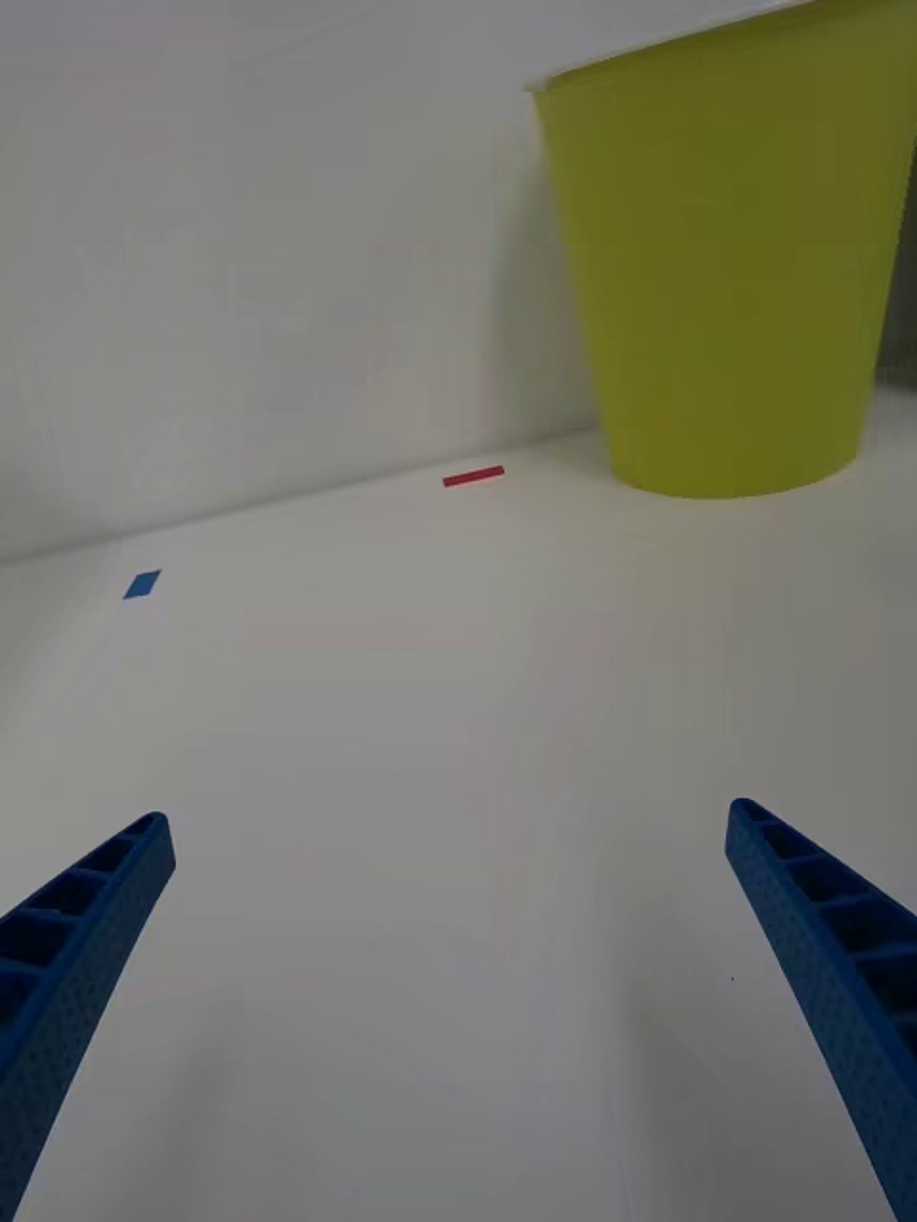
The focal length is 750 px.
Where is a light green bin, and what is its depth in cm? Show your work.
Pixel: (734, 243)
Opposite edges: (721, 27), (815, 480)
Span in the image = √((815 − 721)² + (480 − 27)²) = 463 px
True span ≈ 23.6 cm
Distance = focal length × true span / span in the image = 750 × 23.6 / 463 = 38.2 cm
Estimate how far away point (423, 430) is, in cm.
60.5
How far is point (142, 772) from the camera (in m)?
0.338
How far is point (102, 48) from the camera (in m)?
0.460
